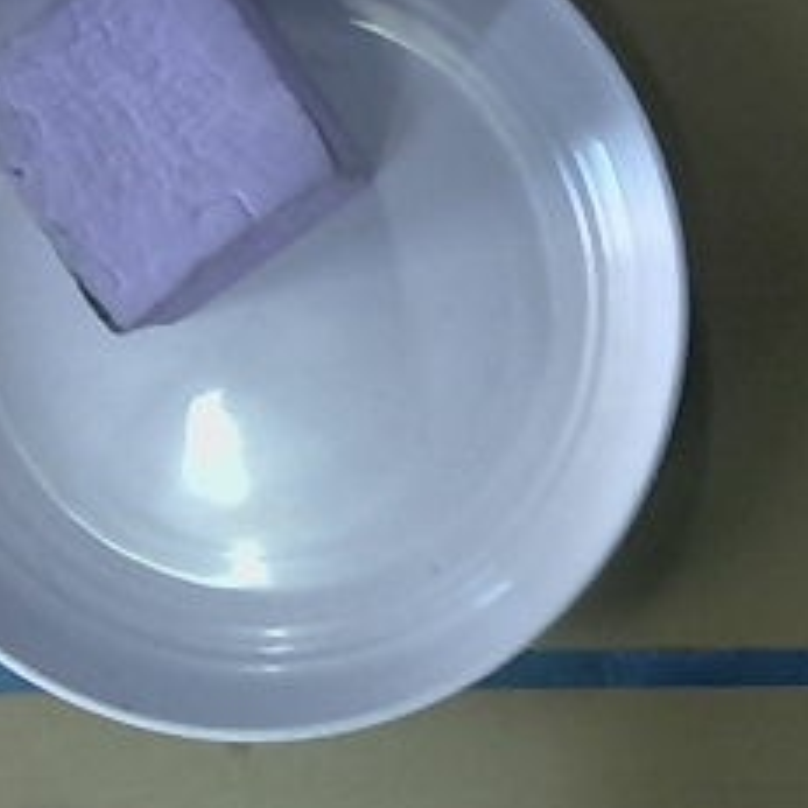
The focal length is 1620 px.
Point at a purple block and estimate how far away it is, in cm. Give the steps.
Pixel: (166, 138)
Opposite edges: (32, 214), (286, 45)
Size in the image = √((286 − 32)² + (214 − 45)²) = 305 px
True size ≈ 6.2 cm
Depth = focal length × true size ÷ size in the image = 1620 × 6.2 ÷ 305 = 32.9 cm
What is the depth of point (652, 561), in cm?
39.2
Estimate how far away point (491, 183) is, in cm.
37.6
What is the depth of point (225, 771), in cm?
40.5
